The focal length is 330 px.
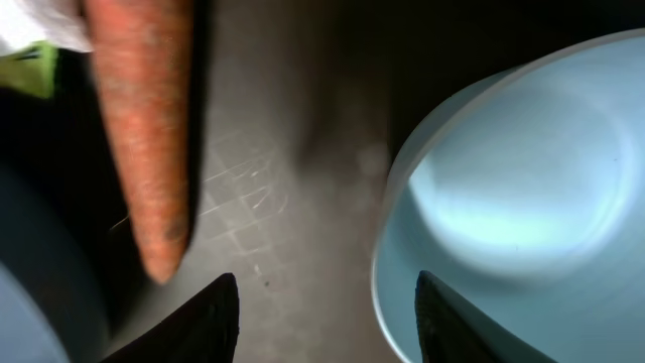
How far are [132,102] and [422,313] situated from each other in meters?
0.10

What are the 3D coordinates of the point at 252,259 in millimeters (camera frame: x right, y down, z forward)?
(-31, 36, 149)

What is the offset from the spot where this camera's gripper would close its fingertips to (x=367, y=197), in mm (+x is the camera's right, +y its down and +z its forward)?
(20, -28, 42)

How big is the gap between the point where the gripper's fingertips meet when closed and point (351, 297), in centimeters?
6.7

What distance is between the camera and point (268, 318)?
0.532 feet

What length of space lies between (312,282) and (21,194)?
0.12 meters

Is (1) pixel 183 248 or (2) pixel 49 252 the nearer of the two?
(2) pixel 49 252

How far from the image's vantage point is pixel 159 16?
91mm

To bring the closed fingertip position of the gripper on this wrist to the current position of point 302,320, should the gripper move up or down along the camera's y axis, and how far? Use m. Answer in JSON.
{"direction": "down", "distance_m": 0.035}

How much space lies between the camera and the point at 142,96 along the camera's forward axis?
0.10 metres

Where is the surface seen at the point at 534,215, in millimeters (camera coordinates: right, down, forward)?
(89, 15, 135)

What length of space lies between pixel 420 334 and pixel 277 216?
0.07m

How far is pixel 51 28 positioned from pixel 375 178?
11.3 cm

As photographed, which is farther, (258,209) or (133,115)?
(258,209)

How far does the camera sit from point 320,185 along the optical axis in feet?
0.44

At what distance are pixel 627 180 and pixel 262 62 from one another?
149mm

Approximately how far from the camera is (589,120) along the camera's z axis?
4.71 inches

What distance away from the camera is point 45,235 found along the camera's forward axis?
4.50 inches

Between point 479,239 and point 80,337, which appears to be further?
point 479,239

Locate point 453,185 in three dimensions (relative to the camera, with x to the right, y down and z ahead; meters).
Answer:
(0.053, 0.002, 0.131)

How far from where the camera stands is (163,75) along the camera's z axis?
9.8 centimetres

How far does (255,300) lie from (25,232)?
0.306 ft

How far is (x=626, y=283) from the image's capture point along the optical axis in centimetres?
13.6

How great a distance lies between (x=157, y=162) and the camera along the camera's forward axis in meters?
0.11

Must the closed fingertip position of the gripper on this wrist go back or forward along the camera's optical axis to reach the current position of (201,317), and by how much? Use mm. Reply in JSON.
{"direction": "back", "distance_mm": 27}
